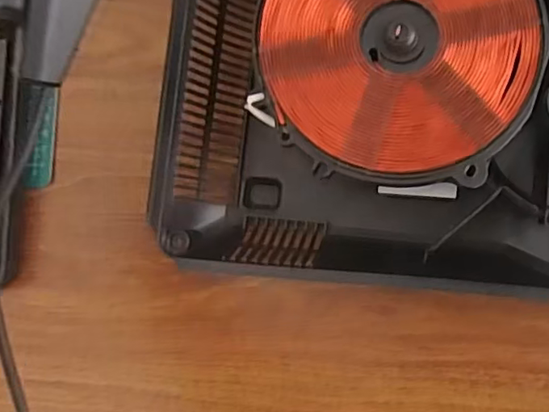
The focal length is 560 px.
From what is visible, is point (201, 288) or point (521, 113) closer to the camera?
point (521, 113)

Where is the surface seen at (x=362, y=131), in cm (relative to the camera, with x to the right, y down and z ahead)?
(4.8, -4.0, 29.5)

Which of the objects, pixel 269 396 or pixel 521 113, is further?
pixel 269 396

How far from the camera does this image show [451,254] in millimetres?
307

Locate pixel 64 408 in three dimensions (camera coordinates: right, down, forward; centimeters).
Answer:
(-12.2, 12.4, 38.2)

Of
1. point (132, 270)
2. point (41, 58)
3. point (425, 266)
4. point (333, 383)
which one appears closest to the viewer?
point (41, 58)

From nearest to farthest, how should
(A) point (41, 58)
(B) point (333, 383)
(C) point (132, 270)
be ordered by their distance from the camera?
(A) point (41, 58), (B) point (333, 383), (C) point (132, 270)

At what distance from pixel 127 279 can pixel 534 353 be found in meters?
0.258

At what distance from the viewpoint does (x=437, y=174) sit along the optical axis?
28.5 cm

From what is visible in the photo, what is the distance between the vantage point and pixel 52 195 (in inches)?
15.71

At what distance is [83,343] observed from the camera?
0.386 metres

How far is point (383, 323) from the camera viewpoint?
0.334 m

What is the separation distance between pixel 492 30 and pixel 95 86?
253mm

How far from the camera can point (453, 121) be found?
0.283m

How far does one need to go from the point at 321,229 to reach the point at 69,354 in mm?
178

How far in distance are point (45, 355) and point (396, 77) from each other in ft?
0.905

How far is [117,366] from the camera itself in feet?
1.237

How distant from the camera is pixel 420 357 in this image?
32.7 centimetres

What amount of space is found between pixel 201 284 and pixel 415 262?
0.135 metres

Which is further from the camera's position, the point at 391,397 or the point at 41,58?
the point at 391,397

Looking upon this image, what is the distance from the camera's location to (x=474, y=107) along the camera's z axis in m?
0.281

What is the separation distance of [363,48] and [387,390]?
201 mm

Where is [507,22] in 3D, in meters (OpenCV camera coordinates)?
(0.127, -0.101, 0.284)
